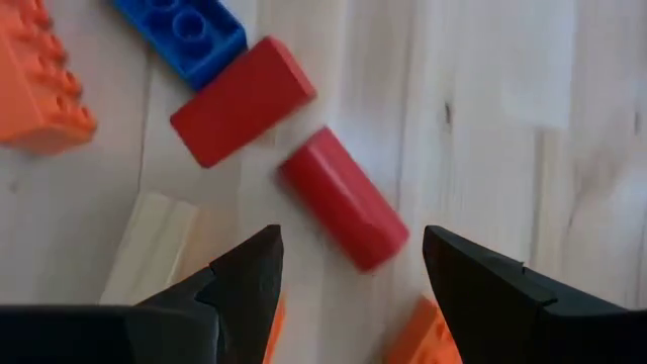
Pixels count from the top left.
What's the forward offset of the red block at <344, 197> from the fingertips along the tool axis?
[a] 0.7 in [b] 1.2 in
[b]
